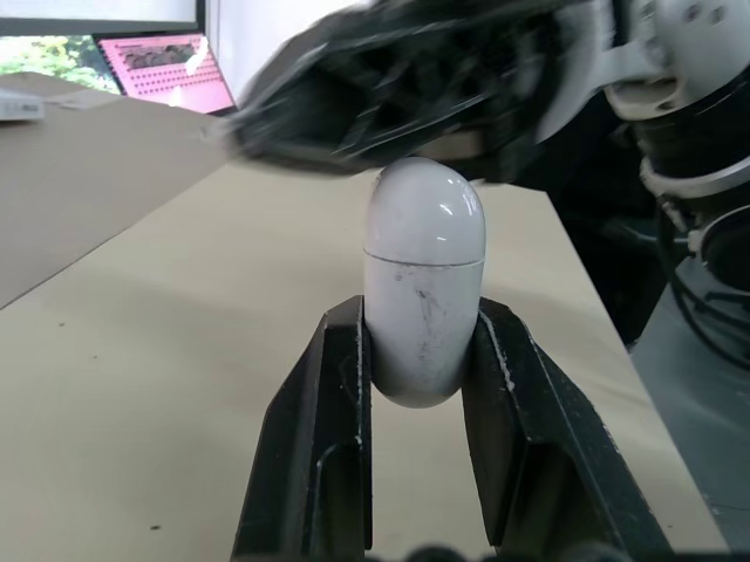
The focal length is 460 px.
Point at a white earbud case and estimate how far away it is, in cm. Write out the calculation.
Pixel: (425, 281)
Edge pixels: (421, 408), (427, 160)
Span in the image = sqrt((427 - 421)^2 + (408 - 160)^2) = 248 px
Real span: about 4.3 cm
Distance from the camera = focal length * real span / span in the image = 460 * 4.3 / 248 = 8.0 cm
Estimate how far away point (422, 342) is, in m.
0.075
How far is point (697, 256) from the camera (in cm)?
25.7
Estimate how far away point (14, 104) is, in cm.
45.7
